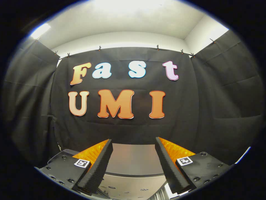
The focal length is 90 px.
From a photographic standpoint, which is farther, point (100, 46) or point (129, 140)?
point (100, 46)

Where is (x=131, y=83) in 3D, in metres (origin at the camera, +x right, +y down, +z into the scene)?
(-0.019, -0.197, 0.930)

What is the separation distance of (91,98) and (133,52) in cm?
84.1

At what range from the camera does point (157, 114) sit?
87.2 centimetres

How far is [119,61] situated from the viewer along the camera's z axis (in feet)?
3.305

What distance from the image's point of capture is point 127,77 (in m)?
0.952

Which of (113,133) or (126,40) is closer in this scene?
(113,133)

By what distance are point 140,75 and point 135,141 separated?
0.796 metres

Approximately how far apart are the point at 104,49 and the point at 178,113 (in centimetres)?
135.4

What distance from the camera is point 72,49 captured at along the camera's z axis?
4.147 ft

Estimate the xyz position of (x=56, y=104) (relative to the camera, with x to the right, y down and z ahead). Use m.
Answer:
(-0.970, 0.057, 0.855)

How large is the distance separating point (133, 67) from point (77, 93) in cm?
74.2

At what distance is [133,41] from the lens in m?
1.237

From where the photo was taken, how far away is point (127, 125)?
2.778ft

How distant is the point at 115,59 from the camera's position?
1.018 m

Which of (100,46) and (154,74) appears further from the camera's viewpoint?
(100,46)

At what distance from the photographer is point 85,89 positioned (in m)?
0.923
